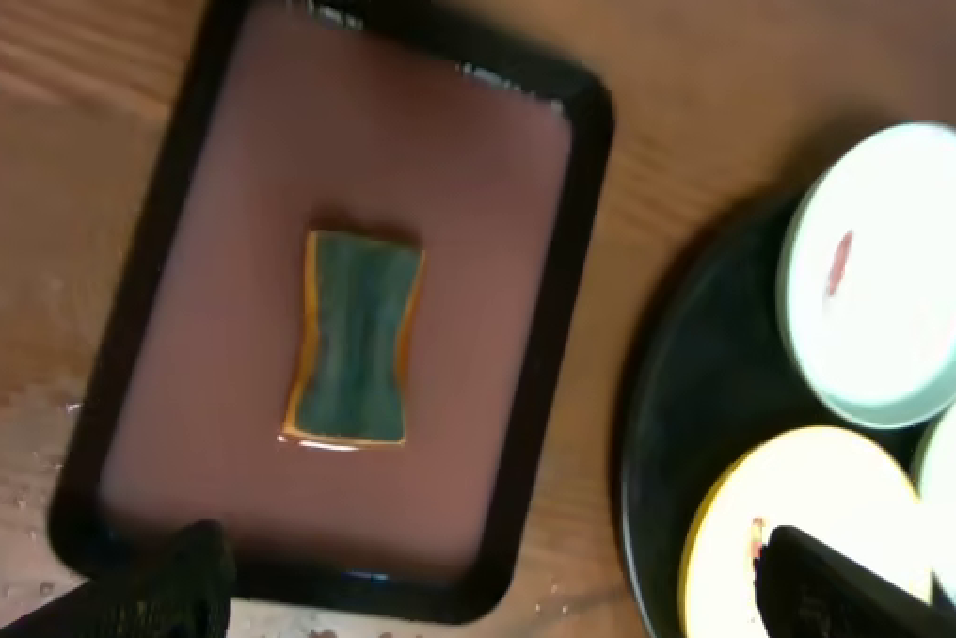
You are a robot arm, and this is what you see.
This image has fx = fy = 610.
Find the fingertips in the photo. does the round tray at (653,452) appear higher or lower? higher
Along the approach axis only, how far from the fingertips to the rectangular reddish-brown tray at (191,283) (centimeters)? about 18.3 centimeters
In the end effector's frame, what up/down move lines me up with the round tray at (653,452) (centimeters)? 13.8 centimeters down
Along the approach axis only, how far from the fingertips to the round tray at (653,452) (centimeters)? about 21.3 centimeters
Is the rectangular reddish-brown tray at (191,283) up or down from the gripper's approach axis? down
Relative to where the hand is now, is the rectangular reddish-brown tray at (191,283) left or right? left
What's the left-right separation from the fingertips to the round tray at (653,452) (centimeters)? 9.0 centimeters to the right
